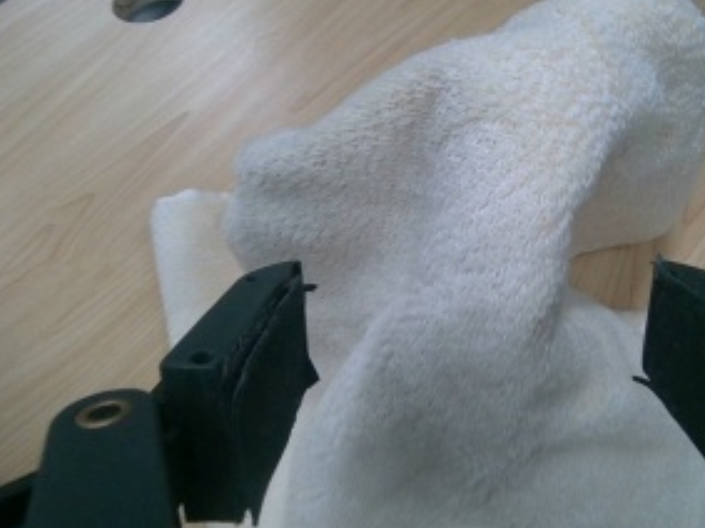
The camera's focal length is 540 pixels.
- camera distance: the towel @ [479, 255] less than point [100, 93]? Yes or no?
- yes
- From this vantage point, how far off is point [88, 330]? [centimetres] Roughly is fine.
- approximately 27 cm
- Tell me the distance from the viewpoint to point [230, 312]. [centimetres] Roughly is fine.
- approximately 8 cm
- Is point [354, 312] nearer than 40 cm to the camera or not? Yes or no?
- yes
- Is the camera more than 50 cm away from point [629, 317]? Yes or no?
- no
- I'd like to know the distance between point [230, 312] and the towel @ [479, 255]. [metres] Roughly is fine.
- approximately 0.06 m
